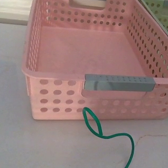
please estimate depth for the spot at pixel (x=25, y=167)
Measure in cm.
roughly 22.1 centimetres
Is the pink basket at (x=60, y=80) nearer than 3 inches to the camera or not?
no
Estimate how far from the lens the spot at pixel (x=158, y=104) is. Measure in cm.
roughly 26.6 centimetres
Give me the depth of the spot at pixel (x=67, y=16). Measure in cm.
roughly 45.5 centimetres
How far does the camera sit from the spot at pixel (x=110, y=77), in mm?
roughly 221 millimetres
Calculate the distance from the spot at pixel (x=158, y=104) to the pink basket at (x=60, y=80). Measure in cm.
roughly 13.6 centimetres
